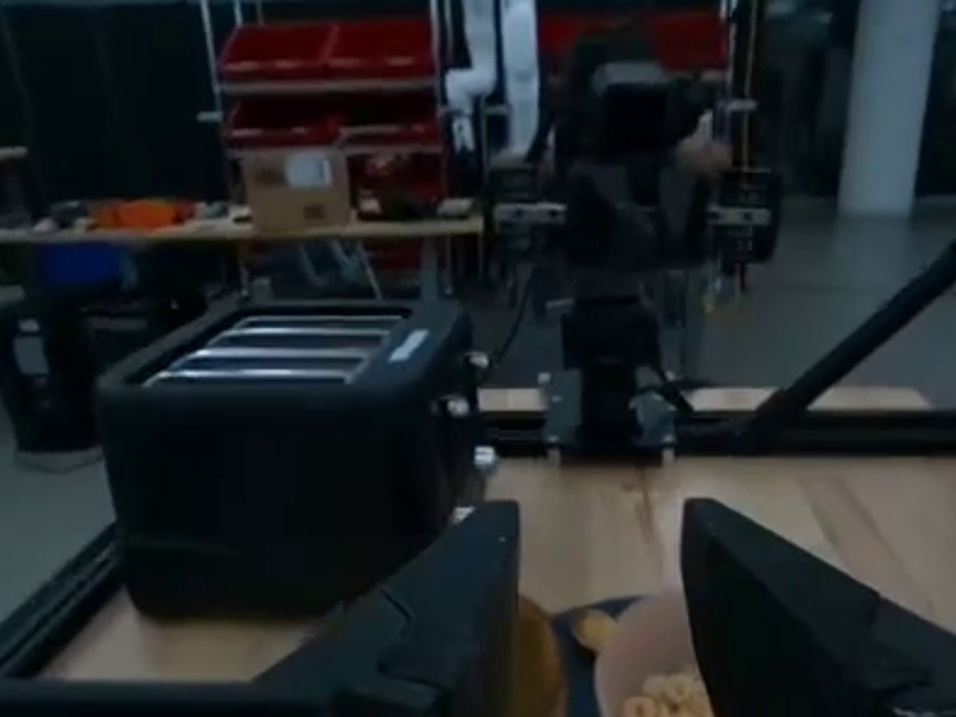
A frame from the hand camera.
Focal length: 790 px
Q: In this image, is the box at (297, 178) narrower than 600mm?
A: Yes
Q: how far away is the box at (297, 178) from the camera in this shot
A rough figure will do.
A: Close to 267cm.
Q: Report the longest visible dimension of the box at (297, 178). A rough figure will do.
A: Around 36cm long.
